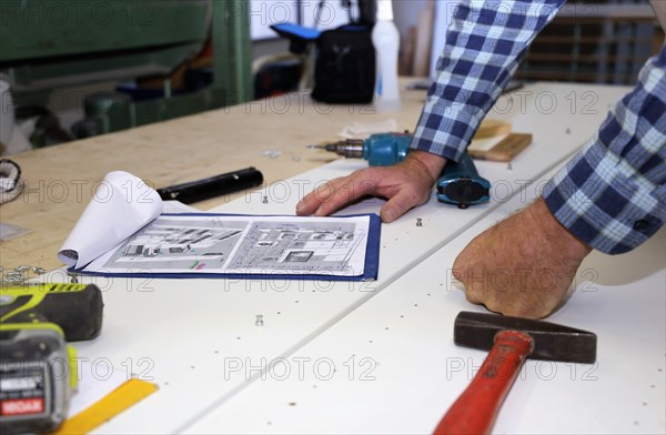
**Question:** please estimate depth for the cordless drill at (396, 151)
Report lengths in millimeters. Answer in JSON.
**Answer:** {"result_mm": 1337}

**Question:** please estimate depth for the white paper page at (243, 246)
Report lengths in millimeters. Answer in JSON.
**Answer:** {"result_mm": 1085}

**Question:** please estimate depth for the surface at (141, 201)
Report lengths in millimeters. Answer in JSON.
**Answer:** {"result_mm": 1123}

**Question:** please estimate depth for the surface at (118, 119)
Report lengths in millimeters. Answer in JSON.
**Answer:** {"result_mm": 1812}

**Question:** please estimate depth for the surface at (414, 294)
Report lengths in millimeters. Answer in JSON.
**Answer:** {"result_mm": 1002}

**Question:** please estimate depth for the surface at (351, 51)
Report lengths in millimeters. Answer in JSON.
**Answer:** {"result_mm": 1797}

